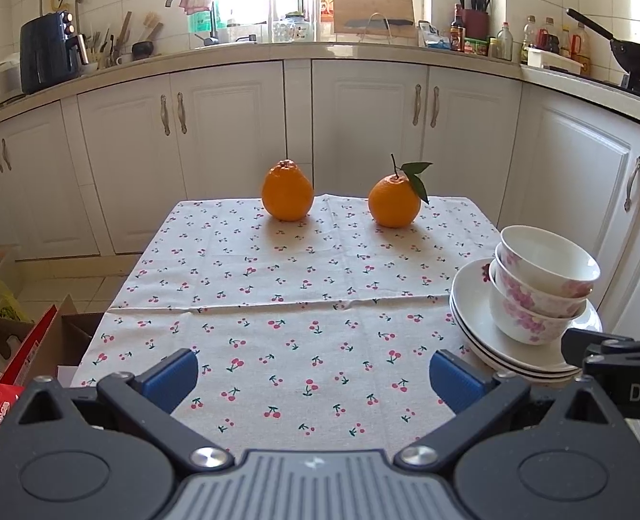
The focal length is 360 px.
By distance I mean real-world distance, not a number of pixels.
how far away is the point at (46, 140) from the point at (180, 408)
Answer: About 1334 mm, straight-line.
For my depth test, please say which of the point at (234, 477) and the point at (509, 55) is the farther object.
Answer: The point at (509, 55) is deeper.
Measure how far the point at (234, 477) and the point at (539, 175) are from each other.
Answer: 1297 mm
What's the z-distance of the point at (491, 187) from the camera?
Answer: Somewhere near 1263 mm.
Straight-line distance, the point at (580, 264) to the point at (491, 187)?
Answer: About 1085 mm apart.
Of the two, the point at (539, 175) and the point at (180, 408), which is closest to the camera?
Answer: That would be the point at (180, 408).
